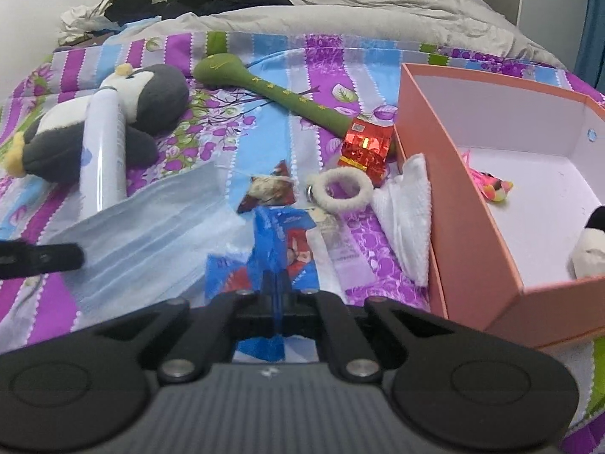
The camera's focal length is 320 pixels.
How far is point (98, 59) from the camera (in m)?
0.660
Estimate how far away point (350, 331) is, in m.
0.078
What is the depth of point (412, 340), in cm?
6.8
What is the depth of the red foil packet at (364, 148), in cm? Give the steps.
Real size ≈ 5.9 cm
Edges: (342, 141), (388, 156)
Size in the image = √((388 − 342)² + (156 − 141)²) = 48 px
Depth = focal length × real size / size in the image = 320 × 5.9 / 48 = 39.3 cm
